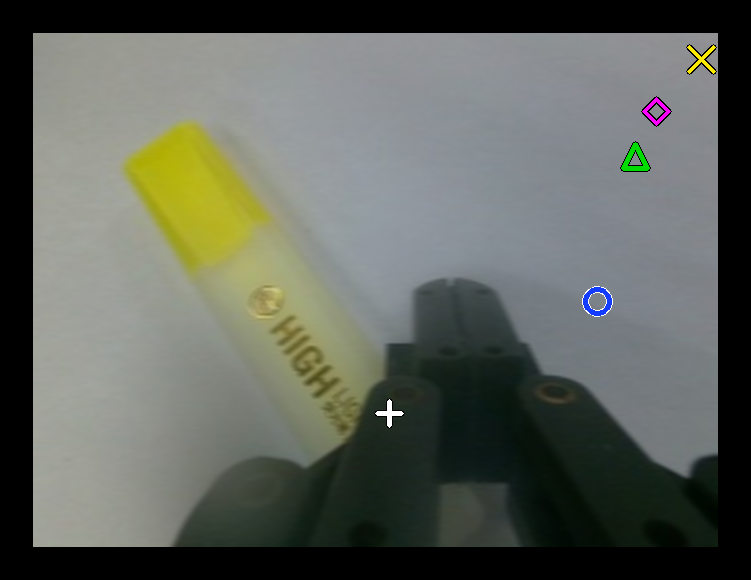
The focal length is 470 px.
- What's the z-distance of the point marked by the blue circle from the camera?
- around 4.2 inches
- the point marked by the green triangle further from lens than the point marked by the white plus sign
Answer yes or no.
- yes
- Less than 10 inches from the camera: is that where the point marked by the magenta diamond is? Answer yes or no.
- yes
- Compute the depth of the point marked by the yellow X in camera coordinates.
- around 4.7 inches
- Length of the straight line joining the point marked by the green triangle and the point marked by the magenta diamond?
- around 0.6 inches
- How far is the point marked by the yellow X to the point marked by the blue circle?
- around 3.0 inches
